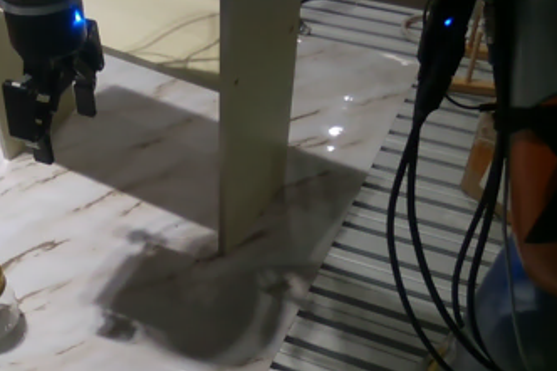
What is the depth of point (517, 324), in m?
0.670
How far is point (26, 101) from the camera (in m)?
0.730
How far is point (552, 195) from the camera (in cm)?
49.6
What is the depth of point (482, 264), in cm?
71.2
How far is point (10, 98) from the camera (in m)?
0.736
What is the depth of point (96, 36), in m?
0.809
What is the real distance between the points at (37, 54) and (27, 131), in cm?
7.3
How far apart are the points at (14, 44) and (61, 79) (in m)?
0.055
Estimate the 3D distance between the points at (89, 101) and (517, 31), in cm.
47.5
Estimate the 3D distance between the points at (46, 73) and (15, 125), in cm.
5.9
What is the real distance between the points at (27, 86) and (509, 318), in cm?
48.4
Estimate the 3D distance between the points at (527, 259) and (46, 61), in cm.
46.6
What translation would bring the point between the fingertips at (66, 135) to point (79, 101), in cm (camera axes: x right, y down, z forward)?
1.3, -4.0, 1.5
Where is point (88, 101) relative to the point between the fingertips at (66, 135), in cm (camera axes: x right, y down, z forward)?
2.3, -3.9, 0.9
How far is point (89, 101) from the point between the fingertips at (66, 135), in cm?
4.7
